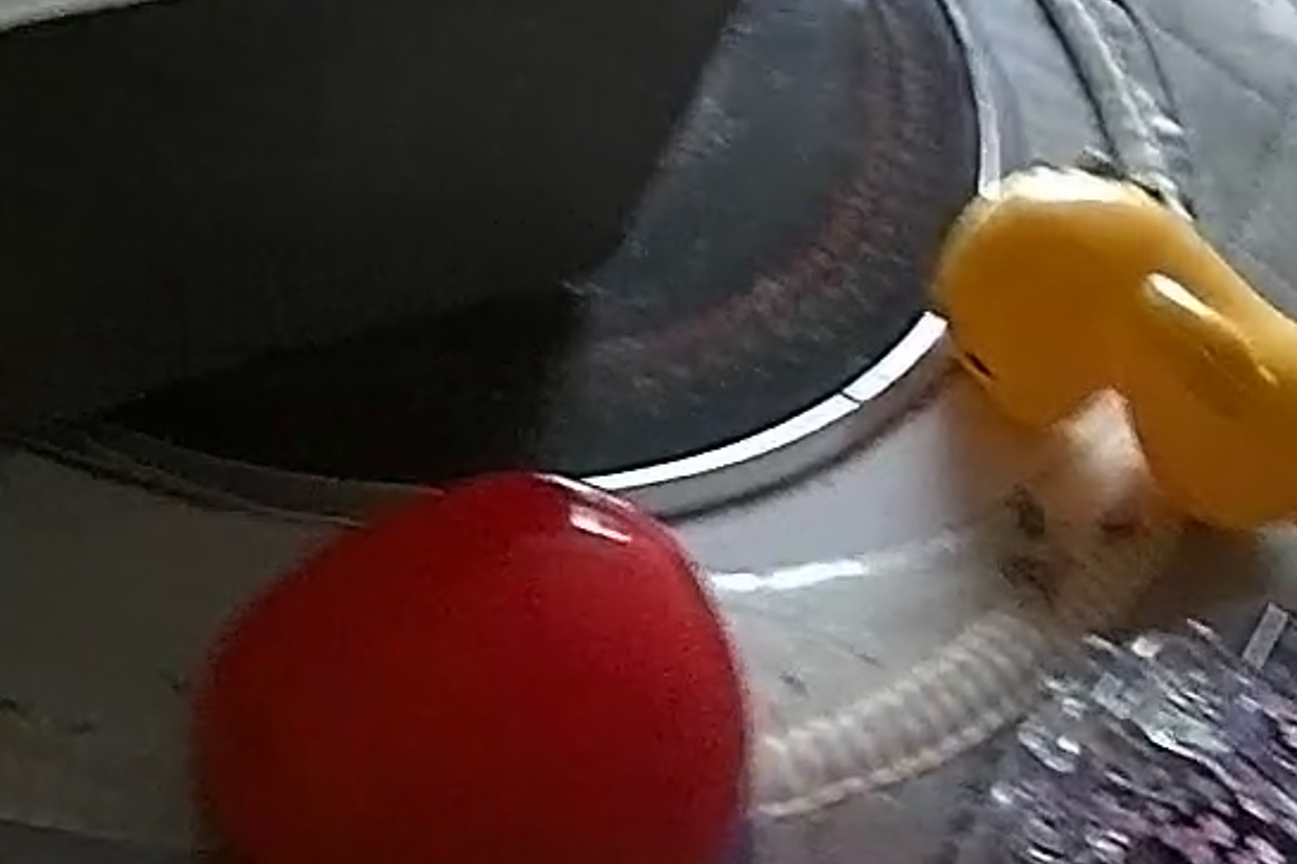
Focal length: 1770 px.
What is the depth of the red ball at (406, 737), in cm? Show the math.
True size ≈ 5.8 cm
Opposite edges: (192, 776), (744, 676)
Size in the image = √((744 - 192)² + (776 - 676)²) = 561 px
Depth = focal length · true size / size in the image = 1770 · 5.8 / 561 = 18.3 cm
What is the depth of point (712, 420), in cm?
24.5
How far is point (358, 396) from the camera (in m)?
0.220
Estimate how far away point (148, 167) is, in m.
0.163
